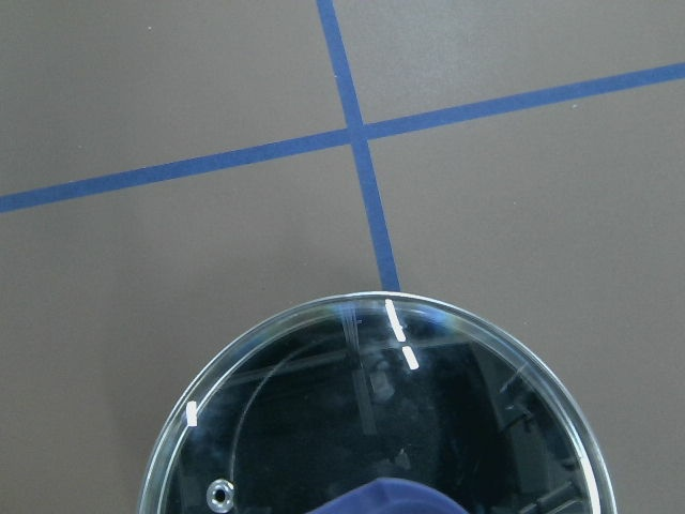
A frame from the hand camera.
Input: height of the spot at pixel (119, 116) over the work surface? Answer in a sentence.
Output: Relative to the work surface, the height of the spot at pixel (119, 116) is 0.0 inches.
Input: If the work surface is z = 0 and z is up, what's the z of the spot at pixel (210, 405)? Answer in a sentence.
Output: Measured up from the work surface, the spot at pixel (210, 405) is at 2.2 inches.
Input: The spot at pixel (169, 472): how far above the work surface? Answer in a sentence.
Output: Relative to the work surface, the height of the spot at pixel (169, 472) is 2.3 inches.
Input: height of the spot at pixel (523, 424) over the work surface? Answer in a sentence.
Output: Relative to the work surface, the height of the spot at pixel (523, 424) is 1.8 inches.
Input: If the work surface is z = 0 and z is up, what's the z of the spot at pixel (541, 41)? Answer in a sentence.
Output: The spot at pixel (541, 41) is 0.0 inches above the work surface.
